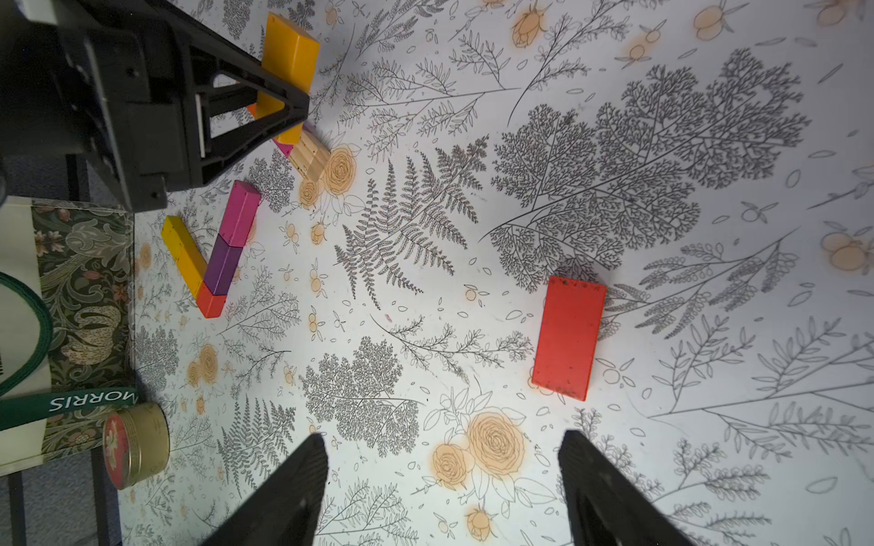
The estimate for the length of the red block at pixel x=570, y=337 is 60mm.
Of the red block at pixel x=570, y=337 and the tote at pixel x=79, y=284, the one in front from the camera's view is the red block.
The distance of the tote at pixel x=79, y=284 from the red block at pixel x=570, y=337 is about 638mm.
